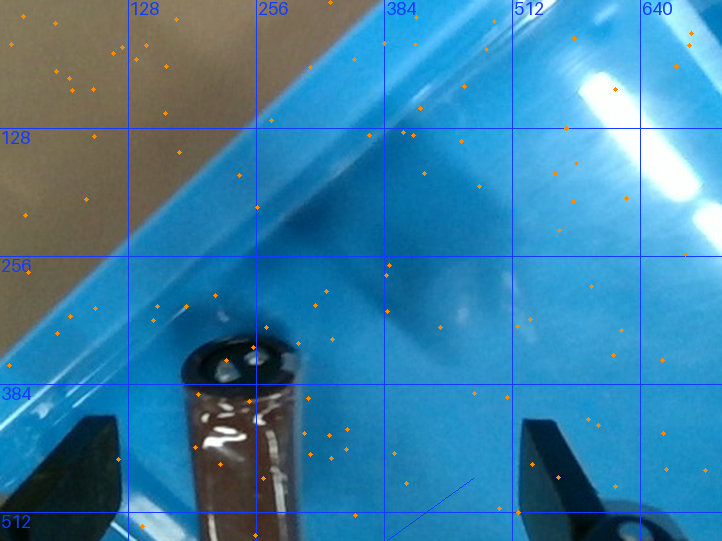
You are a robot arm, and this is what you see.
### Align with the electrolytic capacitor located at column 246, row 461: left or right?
left

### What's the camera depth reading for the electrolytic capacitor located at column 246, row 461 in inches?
6.4 in

